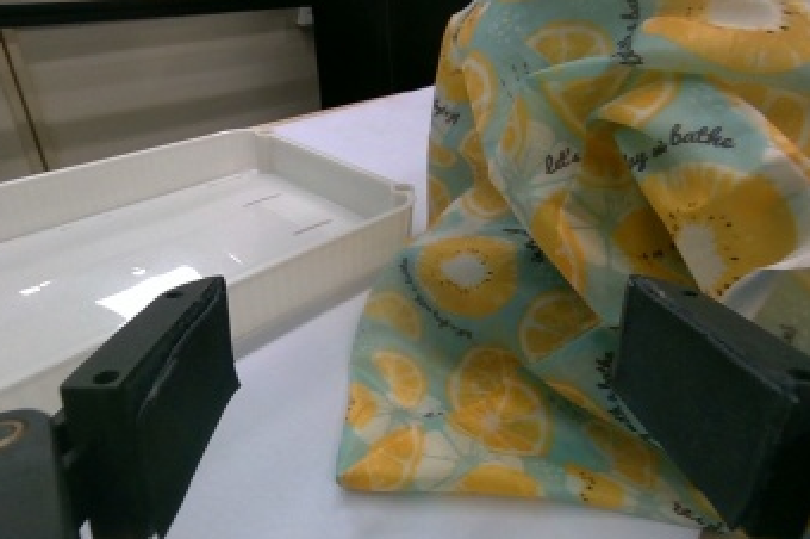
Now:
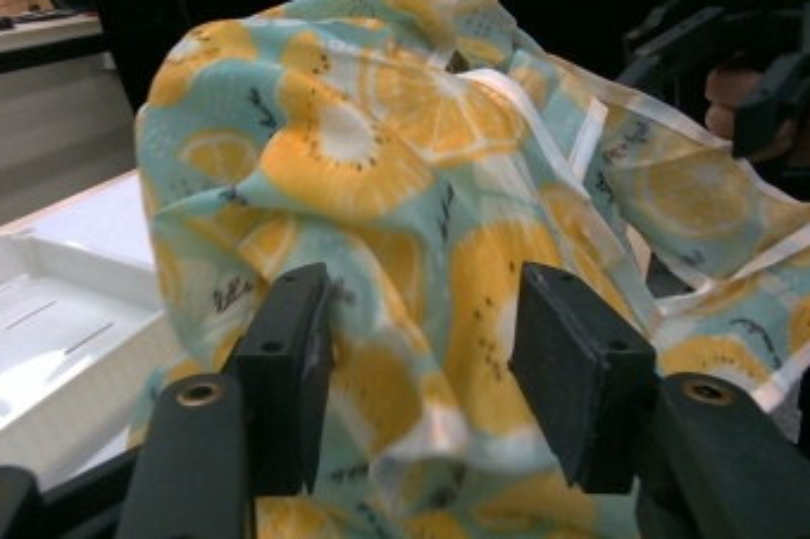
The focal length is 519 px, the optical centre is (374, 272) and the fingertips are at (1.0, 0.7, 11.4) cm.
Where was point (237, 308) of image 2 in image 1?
[563, 174]
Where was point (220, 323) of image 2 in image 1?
[547, 182]
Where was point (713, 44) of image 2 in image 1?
out of view
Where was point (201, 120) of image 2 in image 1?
[557, 11]
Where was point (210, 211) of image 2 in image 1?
[595, 70]
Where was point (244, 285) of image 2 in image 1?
[573, 155]
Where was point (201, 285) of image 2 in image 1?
[539, 146]
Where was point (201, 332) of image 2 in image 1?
[529, 187]
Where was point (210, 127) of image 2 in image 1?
[565, 18]
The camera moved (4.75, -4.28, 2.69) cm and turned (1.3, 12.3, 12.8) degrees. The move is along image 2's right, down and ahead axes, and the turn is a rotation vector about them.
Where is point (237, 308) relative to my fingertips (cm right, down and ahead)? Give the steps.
Match in image 1: (563, 174)
Lens distortion: small
With the camera's turn undone = (563, 174) rotated by (-1.3, -12.3, -12.8) degrees = (421, 165)
Shift in x = 421 - 237 = 184 px
Pixels from centre = 421 - 374 = 47 px
Depth = (focal length × move right - pixels from centre × move ahead) / shift = (519 × 4.75 - 47 × 2.69) / 184 = (2465.25 - 126.43) / 184 = 2338.82 / 184 = 12.7 cm
Right of the camera = (x - centre x) × depth / focal length = (237 - 374) × 12.7 / 519 = -3.4 cm
Down from the camera = (y - centre y) × depth / focal length = (308 - 272) × 12.7 / 519 = 0.9 cm
From the fingertips = (right, down, depth) - fingertips = (-3.4, 0.9, 12.7) - (1.0, 0.7, 11.4) = (-4.4, 0.2, 1.3) cm
Between the fingers? maybe
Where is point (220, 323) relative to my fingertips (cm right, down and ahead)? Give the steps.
Match in image 1: (547, 182)
Lens distortion: small
With the camera's turn undone = (547, 182) rotated by (-1.3, -12.3, -12.8) degrees = (409, 175)
Shift in x = 409 - 220 = 189 px
Pixels from centre = 409 - 374 = 35 px
Depth = (focal length × move right - pixels from centre × move ahead) / shift = (519 × 4.75 - 35 × 2.69) / 189 = (2465.25 - 94.15) / 189 = 2371.1 / 189 = 12.5 cm
Right of the camera = (x - centre x) × depth / focal length = (220 - 374) × 12.5 / 519 = -3.7 cm
Down from the camera = (y - centre y) × depth / focal length = (323 - 272) × 12.5 / 519 = 1.2 cm
From the fingertips = (right, down, depth) - fingertips = (-3.7, 1.2, 12.5) - (1.0, 0.7, 11.4) = (-4.7, 0.5, 1.1) cm
Between the fingers? maybe
